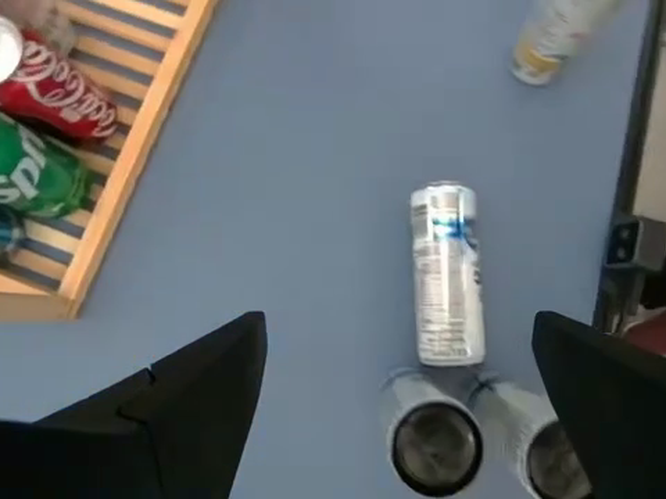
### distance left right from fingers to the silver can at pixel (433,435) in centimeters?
3.3 right

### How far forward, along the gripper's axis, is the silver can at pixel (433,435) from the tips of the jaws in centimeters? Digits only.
11.2

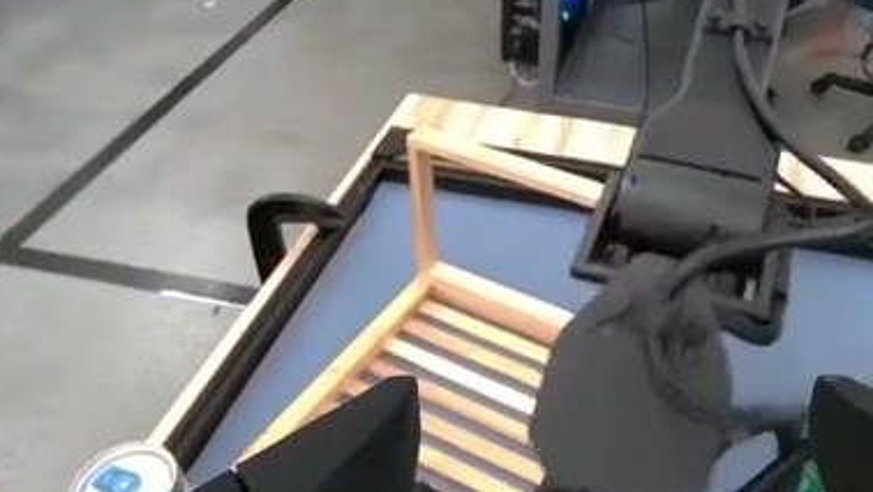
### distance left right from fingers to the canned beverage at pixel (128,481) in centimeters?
22.9 left

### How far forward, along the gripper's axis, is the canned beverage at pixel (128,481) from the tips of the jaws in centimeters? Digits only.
23.0

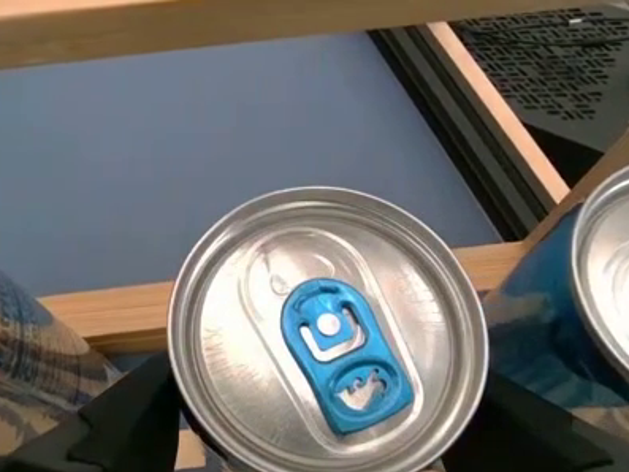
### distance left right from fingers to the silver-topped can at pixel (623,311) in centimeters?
5.1 right

